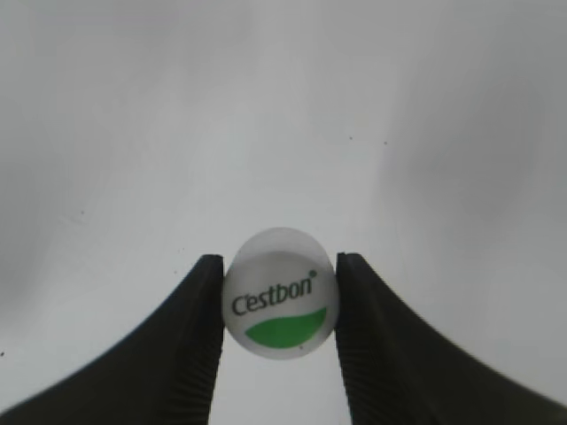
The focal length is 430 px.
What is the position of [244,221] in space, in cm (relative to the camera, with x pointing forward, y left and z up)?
(21.0, 2.0, -1.2)

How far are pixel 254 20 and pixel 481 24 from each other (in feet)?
0.338

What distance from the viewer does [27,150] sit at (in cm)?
20.6

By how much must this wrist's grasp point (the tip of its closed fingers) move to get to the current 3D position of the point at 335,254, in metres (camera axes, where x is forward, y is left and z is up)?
(0.089, -0.025, -0.003)

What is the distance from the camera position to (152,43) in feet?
0.658

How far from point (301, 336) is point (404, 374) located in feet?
0.170

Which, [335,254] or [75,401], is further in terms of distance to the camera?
[335,254]

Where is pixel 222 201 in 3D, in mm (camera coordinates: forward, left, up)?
(208, 30, -3)

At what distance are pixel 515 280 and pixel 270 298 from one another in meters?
0.149

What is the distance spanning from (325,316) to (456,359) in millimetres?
47

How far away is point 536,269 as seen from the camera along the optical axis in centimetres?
21.0

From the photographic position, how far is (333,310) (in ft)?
0.380

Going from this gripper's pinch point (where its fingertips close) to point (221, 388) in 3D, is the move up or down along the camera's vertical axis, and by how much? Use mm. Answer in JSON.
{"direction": "down", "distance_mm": 71}

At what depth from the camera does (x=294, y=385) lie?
0.219 meters

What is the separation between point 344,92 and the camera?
0.202 metres

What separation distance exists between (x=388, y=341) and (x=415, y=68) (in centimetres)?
15.5

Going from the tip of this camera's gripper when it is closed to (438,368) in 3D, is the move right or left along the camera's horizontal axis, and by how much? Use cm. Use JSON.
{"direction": "right", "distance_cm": 2.5}

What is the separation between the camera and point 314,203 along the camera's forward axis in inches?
8.18

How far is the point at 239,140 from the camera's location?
205mm

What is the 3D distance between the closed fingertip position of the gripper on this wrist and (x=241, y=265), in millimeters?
14

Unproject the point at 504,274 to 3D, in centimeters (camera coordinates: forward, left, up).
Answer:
(21.0, -10.5, -3.7)

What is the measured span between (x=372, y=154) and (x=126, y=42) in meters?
0.125

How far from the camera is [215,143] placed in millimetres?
205

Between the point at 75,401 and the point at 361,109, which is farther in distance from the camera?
the point at 361,109

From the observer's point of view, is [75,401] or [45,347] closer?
[75,401]
